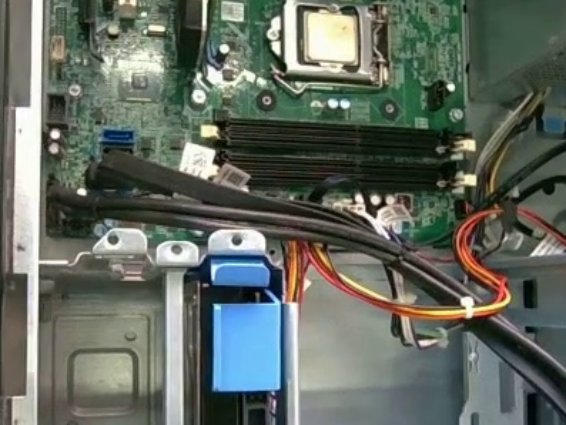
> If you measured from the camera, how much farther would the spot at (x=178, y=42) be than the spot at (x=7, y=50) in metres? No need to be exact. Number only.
0.12
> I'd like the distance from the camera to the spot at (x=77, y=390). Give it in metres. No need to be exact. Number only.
0.29
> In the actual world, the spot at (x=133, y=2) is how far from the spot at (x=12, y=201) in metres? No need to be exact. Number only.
0.20
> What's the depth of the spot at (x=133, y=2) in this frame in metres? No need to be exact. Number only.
0.31
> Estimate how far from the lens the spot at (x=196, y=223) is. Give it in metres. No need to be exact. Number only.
0.24
